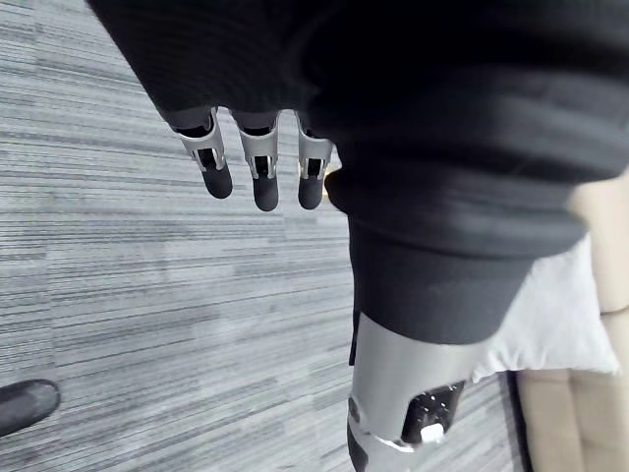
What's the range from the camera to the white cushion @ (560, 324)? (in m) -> The camera is 0.938 metres from the white cushion @ (560, 324).
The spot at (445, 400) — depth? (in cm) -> I'd say 7.0 centimetres.
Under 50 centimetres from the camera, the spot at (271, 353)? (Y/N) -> N
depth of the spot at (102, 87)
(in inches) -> Maybe 21.9 inches.
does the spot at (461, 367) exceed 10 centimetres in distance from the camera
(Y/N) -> N
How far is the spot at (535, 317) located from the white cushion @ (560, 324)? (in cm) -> roughly 6.9 centimetres
